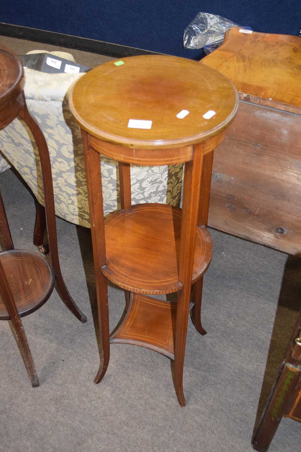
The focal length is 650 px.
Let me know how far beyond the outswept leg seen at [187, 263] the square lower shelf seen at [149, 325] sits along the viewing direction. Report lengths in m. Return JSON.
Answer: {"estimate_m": 0.43}
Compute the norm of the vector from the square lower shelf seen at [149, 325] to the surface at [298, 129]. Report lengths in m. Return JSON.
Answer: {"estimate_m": 0.74}
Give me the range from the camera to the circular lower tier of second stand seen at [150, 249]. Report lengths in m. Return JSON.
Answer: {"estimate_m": 1.76}
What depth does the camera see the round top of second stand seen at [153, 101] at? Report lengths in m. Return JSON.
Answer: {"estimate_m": 1.46}
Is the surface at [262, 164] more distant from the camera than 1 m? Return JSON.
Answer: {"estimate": true}
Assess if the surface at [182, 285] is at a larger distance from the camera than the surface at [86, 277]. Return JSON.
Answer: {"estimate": false}
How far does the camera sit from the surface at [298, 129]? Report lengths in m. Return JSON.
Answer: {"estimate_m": 1.89}
